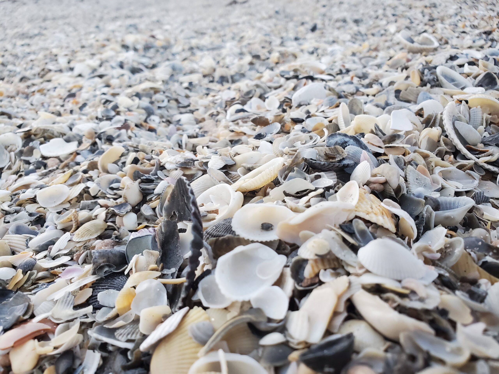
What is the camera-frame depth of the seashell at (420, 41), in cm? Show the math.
Edge pixels: (397, 38), (439, 44)
Real size parallel to the image plane: about 4.9 cm
Apparent size = sqrt((439 - 397)^2 + (44 - 38)^2) = 42 px
Focal length: about 370 px
Distance from the camera = focal length * real size / apparent size = 370 * 4.9 / 42 = 43.2 cm
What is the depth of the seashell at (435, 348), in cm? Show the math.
Edge pixels: (399, 336), (469, 357)
Real size parallel to the image plane: about 2.1 cm
Apparent size = sqrt((469 - 399)^2 + (357 - 336)^2) = 73 px
Distance from the camera = focal length * real size / apparent size = 370 * 2.1 / 73 = 10.6 cm
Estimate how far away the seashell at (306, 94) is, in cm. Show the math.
Edge pixels: (291, 98), (325, 89)
Real size parallel to the image plane: about 3.1 cm
Apparent size = sqrt((325 - 291)^2 + (98 - 89)^2) = 35 px
Distance from the camera = focal length * real size / apparent size = 370 * 3.1 / 35 = 32.8 cm
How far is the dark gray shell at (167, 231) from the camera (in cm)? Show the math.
Edge pixels: (175, 182), (185, 303)
Real size parallel to the image plane: about 5.5 cm
Apparent size = sqrt((185 - 175)^2 + (303 - 182)^2) = 121 px
Distance from the camera = focal length * real size / apparent size = 370 * 5.5 / 121 = 16.8 cm
